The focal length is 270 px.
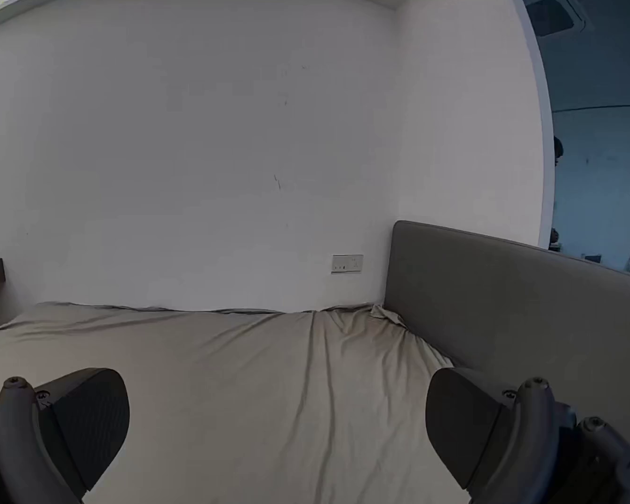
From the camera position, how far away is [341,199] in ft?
4.383

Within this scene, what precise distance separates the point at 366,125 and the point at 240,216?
2.633ft

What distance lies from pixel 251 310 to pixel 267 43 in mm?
1359

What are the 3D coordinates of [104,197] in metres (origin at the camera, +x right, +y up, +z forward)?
(-0.969, 0.254, 0.965)

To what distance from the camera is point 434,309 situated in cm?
108.5

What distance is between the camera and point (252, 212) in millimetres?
1211

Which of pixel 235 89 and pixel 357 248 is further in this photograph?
pixel 357 248

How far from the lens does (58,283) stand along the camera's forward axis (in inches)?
37.28

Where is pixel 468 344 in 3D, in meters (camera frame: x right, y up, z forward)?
(0.590, -0.346, 0.882)

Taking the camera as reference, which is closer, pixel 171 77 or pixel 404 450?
pixel 404 450

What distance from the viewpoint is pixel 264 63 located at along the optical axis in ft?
3.498

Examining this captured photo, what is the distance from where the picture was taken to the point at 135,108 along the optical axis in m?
0.923

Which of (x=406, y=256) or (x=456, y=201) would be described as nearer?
(x=456, y=201)

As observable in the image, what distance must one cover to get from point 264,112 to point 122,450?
1.358 metres

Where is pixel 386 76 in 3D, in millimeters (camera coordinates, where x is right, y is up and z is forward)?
(433, 972, 1268)

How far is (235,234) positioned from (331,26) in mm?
1236

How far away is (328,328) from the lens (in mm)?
1214

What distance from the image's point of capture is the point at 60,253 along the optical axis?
0.927 metres

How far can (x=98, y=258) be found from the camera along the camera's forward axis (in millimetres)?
1008

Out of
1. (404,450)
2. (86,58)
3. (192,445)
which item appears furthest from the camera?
(86,58)

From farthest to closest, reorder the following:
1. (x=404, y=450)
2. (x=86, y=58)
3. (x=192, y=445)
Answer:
(x=86, y=58)
(x=404, y=450)
(x=192, y=445)

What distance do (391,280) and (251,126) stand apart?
41.80 inches

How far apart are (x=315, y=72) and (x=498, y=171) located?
95.6 centimetres
